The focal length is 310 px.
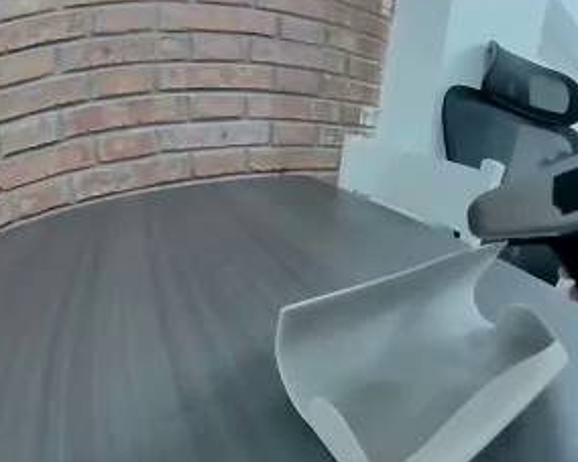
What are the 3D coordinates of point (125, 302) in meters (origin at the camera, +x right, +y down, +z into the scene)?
(-0.133, 0.048, 0.248)

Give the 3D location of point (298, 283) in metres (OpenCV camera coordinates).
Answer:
(0.007, 0.043, 0.257)

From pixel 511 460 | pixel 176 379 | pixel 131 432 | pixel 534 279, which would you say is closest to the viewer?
pixel 511 460

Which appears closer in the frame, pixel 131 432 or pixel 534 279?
pixel 131 432

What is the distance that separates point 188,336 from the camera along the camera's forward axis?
0.20 m

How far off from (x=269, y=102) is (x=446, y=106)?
38.8cm

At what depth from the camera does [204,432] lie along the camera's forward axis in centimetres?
12.5

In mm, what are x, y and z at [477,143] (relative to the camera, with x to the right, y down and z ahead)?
(420, -236, 661)

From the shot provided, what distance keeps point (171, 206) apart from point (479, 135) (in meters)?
0.66

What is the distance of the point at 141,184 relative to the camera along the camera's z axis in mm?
670

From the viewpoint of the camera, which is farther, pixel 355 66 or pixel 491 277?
pixel 355 66

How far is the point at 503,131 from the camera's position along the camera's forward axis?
26.42 inches

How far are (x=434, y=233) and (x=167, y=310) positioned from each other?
0.33 meters

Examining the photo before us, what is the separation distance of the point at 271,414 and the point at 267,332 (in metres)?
0.07

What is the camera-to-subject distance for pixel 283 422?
0.13 m

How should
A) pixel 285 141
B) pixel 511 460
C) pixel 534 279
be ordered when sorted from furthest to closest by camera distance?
pixel 285 141, pixel 534 279, pixel 511 460

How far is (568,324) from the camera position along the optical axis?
0.583ft

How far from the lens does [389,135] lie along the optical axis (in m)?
0.82

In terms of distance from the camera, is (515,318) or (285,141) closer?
(515,318)

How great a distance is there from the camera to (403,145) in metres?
0.77

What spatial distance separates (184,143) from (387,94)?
510mm

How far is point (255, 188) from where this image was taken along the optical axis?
0.63 meters

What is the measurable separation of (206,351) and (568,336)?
0.874 ft
